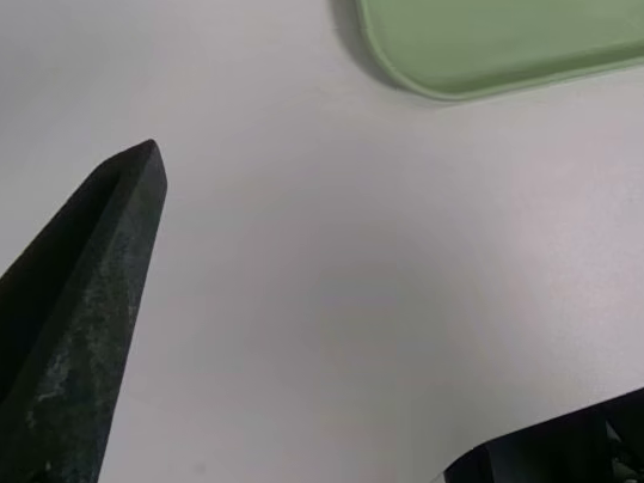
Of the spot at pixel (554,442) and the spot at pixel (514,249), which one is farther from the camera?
the spot at pixel (554,442)
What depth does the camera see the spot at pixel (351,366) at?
about 12.0 inches
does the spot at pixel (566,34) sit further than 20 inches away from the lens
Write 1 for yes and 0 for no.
0
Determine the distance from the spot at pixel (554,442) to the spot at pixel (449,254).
about 8.6 inches
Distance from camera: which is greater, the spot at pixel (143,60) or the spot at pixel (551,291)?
the spot at pixel (551,291)
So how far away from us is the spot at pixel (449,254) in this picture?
about 11.9 inches
